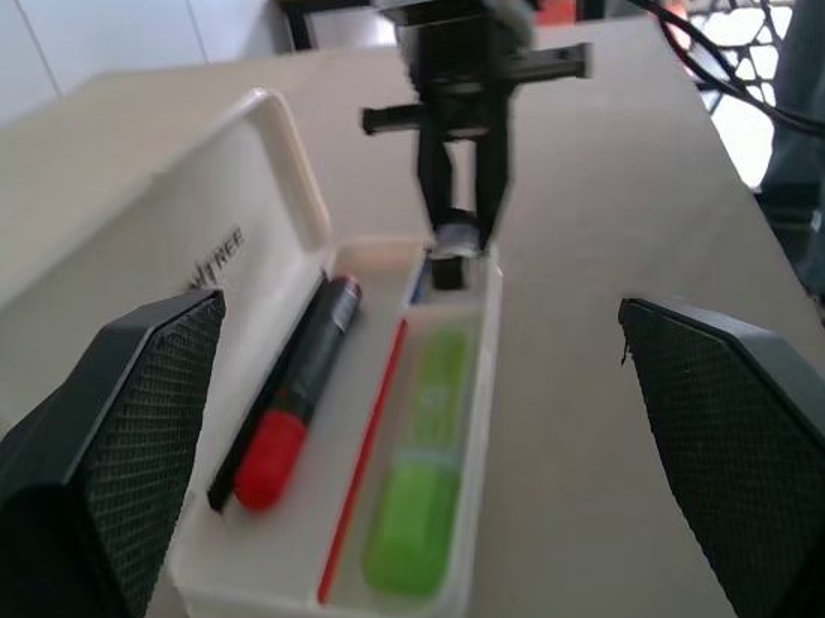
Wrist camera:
(1) If I drag the red marker at (266, 468) straight toward the green marker at (411, 528), which way does it move in the image, left or right?
Solution: right
(2) When shrinking the frame from the right edge only, which survives the crop longest, the red marker at (266, 468) or the green marker at (411, 528)?
Solution: the red marker
